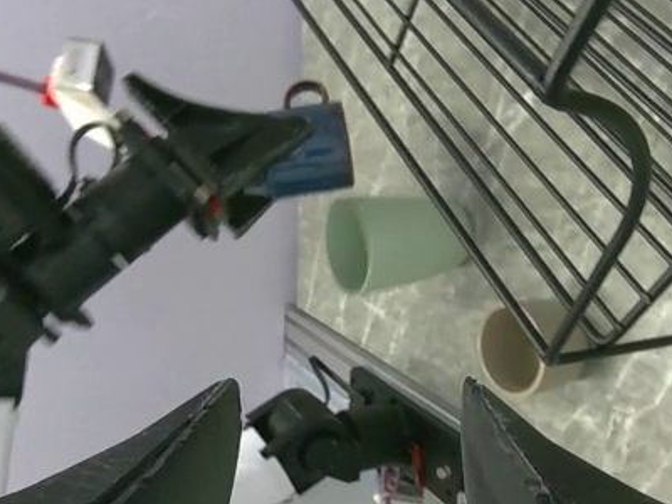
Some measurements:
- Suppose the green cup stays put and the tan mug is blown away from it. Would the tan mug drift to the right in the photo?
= yes
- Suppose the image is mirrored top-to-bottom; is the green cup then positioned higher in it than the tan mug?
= no
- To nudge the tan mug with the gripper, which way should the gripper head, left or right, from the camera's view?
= right
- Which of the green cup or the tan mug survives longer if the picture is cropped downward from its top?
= the tan mug
